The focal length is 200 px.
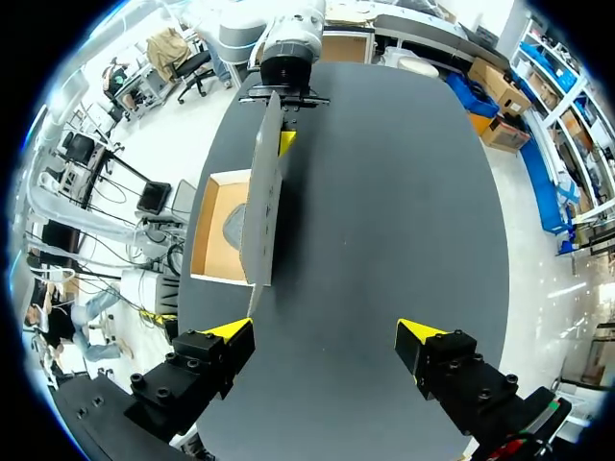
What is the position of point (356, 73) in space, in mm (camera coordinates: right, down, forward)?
(105, -520, 439)

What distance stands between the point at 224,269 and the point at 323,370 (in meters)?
0.248

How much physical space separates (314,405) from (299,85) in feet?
1.721

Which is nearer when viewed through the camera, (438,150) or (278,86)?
(278,86)

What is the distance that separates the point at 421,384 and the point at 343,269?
0.263 m

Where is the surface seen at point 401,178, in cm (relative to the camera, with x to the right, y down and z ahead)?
(15.4, -13.2, 35.8)

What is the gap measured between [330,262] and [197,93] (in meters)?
2.772

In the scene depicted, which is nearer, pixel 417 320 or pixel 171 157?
pixel 417 320

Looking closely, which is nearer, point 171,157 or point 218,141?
point 218,141

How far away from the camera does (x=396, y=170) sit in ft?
1.186

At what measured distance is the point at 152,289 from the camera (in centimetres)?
77.8

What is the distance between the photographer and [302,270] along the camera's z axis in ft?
1.089

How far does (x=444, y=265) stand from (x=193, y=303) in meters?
0.481

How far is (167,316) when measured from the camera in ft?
3.202

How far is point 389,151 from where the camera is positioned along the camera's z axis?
1.220 ft

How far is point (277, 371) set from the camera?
0.975ft

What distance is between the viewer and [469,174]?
35.6cm

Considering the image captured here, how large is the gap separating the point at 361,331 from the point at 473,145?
1.736 ft

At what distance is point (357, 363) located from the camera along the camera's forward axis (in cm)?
29.5

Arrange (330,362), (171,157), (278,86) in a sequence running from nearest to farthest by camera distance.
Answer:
1. (278,86)
2. (330,362)
3. (171,157)

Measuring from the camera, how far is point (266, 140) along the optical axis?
0.172 meters

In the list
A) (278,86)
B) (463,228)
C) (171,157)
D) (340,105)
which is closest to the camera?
(278,86)

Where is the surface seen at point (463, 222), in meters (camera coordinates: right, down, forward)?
(0.286, -0.047, 0.335)
